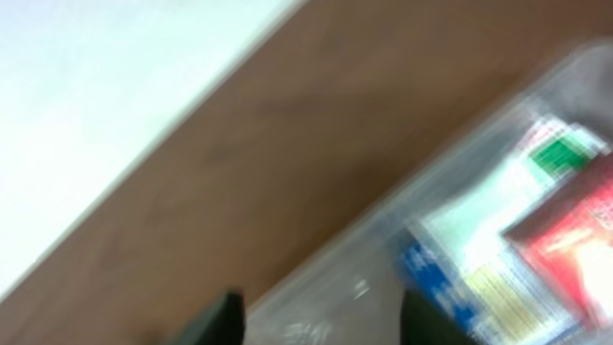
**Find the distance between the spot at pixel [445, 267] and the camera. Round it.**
24 cm

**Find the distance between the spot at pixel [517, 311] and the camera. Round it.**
23 cm

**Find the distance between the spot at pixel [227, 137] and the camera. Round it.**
45 cm

